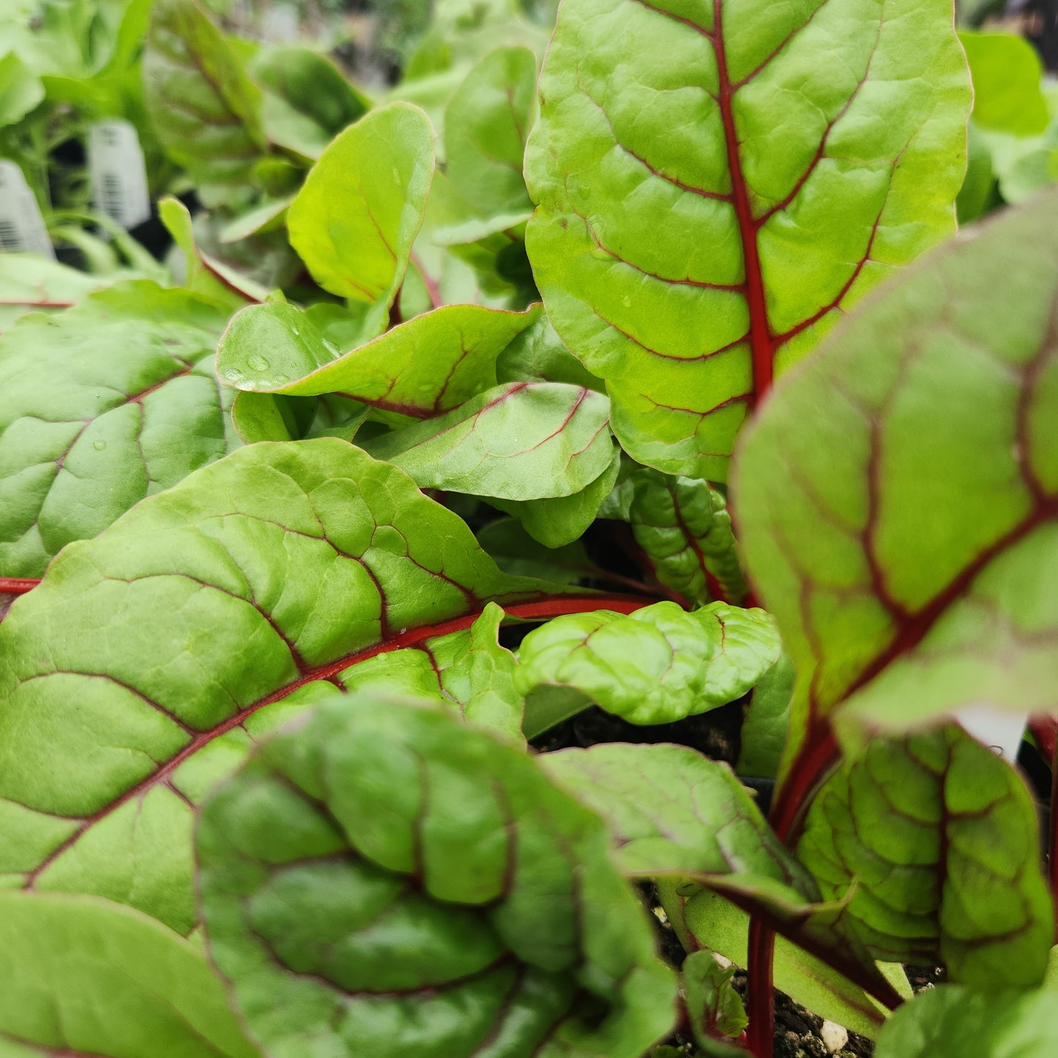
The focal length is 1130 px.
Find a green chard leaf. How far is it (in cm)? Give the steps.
Location: (716, 854)
Opposite edges: (567, 749), (894, 1003)
Apparent size = sqrt((894 - 567)^2 + (1003 - 749)^2) = 414 px
Actual size: about 7.4 cm
Distance from the camera = focal length * actual size / apparent size = 1130 * 7.4 / 414 = 20.2 cm
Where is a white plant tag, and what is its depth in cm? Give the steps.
Location: (118, 173)
Opposite edges: (106, 121), (130, 226)
Apparent size = sqrt((130 - 106)^2 + (226 - 121)^2) = 108 px
Actual size: about 4.9 cm
Distance from the camera = focal length * actual size / apparent size = 1130 * 4.9 / 108 = 51.3 cm
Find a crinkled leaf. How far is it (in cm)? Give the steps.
Location: (375, 365)
Opposite edges: (217, 359), (537, 314)
Apparent size = sqrt((537 - 217)^2 + (359 - 314)^2) = 323 px
Actual size: about 7.7 cm
Distance from the camera = focal length * actual size / apparent size = 1130 * 7.7 / 323 = 26.9 cm
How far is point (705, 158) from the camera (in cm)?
24.7
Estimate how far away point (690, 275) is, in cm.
25.8
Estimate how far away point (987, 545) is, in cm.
17.8
